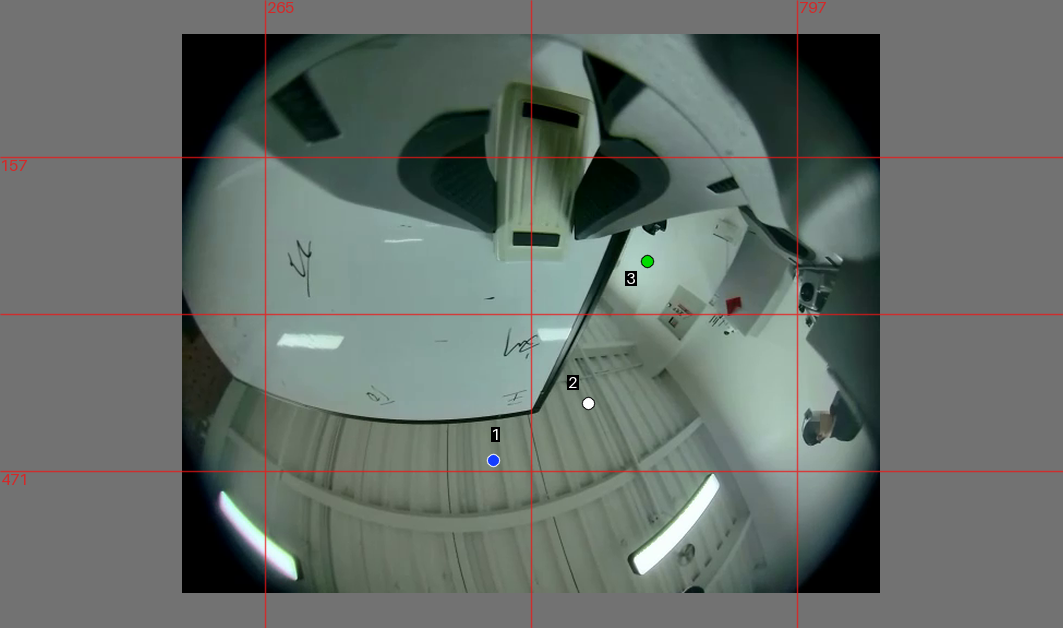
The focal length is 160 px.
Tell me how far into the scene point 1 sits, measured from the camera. 105.6 centimetres
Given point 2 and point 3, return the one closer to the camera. point 2
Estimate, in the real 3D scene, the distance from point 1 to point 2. 113.9 centimetres
